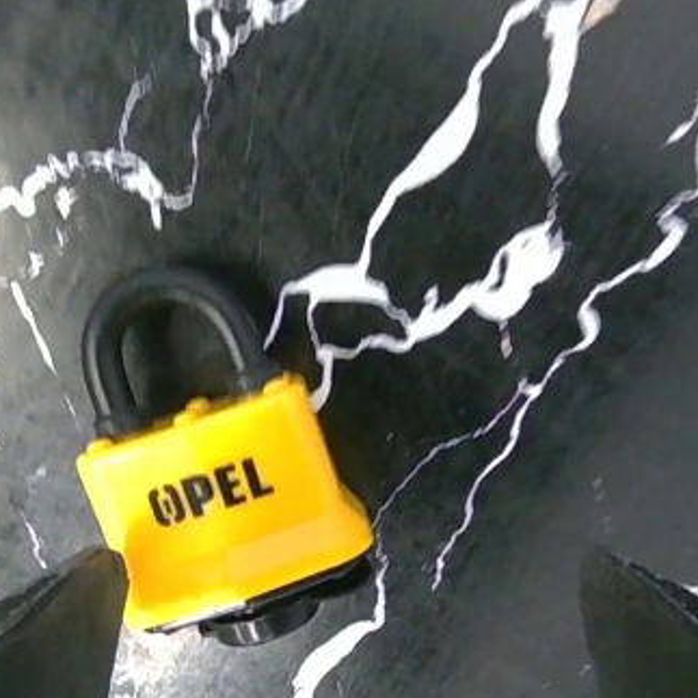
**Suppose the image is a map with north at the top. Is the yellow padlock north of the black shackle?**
no

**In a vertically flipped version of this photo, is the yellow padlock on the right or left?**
left

